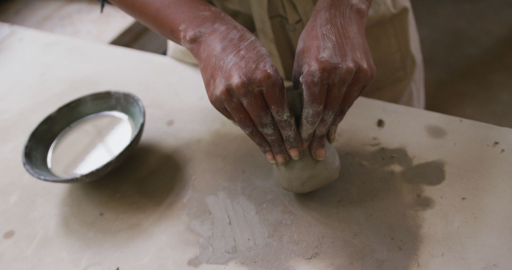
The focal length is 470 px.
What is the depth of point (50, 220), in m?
0.596
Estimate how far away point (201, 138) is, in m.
0.652
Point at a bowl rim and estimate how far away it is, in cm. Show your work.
Location: (102, 167)
Edges: (26, 169), (145, 111)
Size in pixels = sqrt((145 - 26)**2 + (169 - 111)**2) = 132 px
Actual size ~ 16.4 cm
Distance from the camera = focal length * actual size / size in pixels = 470 * 16.4 / 132 = 58.4 cm
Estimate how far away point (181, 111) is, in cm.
69.5
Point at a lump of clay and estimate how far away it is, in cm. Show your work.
Location: (306, 164)
Edges: (295, 90), (312, 191)
Size in pixels = sqrt((312 - 295)**2 + (191 - 90)**2) = 102 px
Actual size ~ 11.4 cm
Distance from the camera = focal length * actual size / size in pixels = 470 * 11.4 / 102 = 52.5 cm
